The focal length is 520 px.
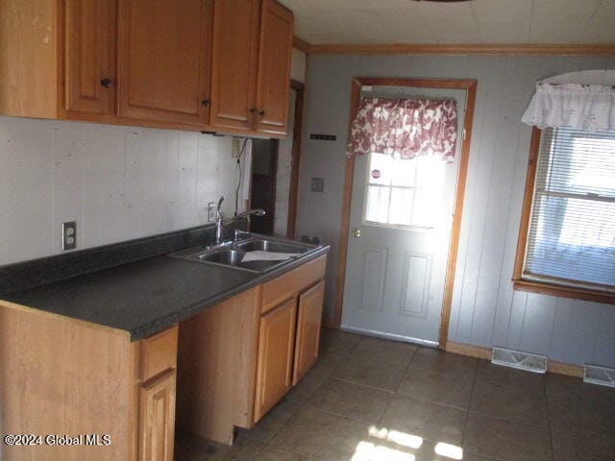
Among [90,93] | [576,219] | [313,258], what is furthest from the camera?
[576,219]

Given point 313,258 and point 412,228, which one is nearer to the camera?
point 313,258

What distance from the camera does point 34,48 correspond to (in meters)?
1.59

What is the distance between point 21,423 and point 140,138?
4.19ft

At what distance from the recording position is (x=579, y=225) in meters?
3.52

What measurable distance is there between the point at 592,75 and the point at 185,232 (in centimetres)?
276

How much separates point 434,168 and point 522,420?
1.77 metres

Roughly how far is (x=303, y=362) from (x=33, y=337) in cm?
159

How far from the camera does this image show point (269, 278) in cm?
244

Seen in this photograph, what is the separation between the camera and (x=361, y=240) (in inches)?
159

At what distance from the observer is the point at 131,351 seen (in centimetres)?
165

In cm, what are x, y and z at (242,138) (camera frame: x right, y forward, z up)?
(-41, 325, 58)

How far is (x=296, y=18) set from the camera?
3.19 meters

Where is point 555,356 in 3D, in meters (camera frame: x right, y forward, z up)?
(1.76, 3.65, -0.89)

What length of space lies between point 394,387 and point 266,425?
0.94 metres

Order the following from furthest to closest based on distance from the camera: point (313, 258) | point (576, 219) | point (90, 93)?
point (576, 219) > point (313, 258) > point (90, 93)

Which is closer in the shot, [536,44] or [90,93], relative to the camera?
[90,93]

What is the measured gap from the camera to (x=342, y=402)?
9.80ft

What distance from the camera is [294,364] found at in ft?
9.53

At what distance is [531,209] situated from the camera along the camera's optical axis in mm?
3580

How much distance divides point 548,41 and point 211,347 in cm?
279

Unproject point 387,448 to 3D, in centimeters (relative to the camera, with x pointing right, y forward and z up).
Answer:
(40, 257, -109)

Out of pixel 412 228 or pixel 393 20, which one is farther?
pixel 412 228
